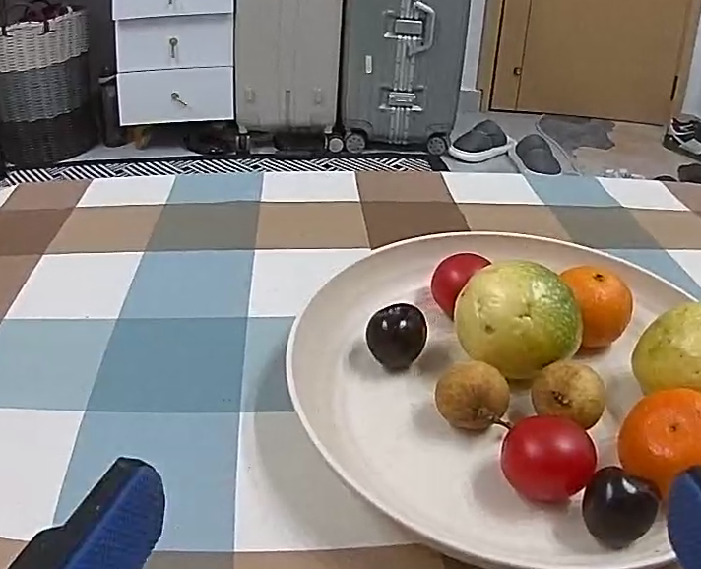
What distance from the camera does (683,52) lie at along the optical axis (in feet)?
6.930

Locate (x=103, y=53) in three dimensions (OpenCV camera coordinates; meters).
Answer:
(-0.789, -0.717, 1.696)

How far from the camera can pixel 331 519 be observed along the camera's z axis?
190mm

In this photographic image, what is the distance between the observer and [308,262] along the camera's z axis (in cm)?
32.8

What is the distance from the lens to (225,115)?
1683 mm

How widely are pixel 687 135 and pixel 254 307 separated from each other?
2.146 meters

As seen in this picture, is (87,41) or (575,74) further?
(575,74)

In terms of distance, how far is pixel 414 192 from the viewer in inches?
16.36

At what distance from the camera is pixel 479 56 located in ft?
6.939

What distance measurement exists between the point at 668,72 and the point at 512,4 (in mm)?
754

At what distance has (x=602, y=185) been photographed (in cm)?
45.0

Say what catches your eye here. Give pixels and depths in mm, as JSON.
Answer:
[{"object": "checked table", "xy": [57, 361], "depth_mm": 249}, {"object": "cream plate", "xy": [352, 440], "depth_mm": 214}]

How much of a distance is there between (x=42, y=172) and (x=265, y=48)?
0.739 metres

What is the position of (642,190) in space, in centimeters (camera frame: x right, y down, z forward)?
(23.5, -7.7, 44.6)

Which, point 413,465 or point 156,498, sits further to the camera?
point 413,465

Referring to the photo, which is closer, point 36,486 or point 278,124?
point 36,486

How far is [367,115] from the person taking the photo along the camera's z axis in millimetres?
1692

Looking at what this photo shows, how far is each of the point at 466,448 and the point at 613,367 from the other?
88mm
